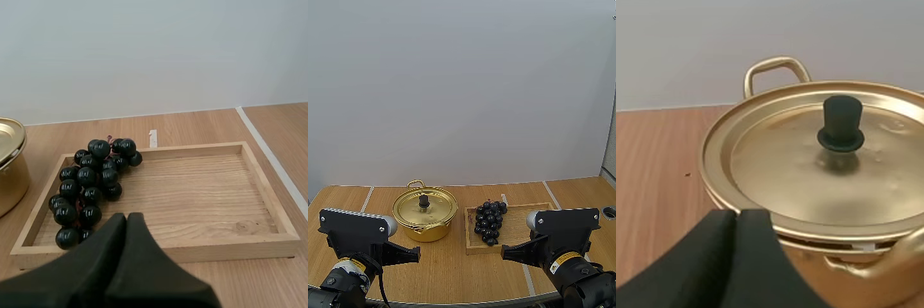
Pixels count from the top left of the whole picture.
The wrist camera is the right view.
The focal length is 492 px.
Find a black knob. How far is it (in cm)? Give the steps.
Pixel: (841, 123)
Edges: (840, 95), (840, 152)
Size in pixels = 152 − 95 = 57 px
Real size ≈ 3.3 cm
Distance from the camera = focal length × real size / size in pixels = 492 × 3.3 / 57 = 28.5 cm
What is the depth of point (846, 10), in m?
0.468
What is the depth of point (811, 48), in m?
0.484
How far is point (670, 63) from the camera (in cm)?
48.1
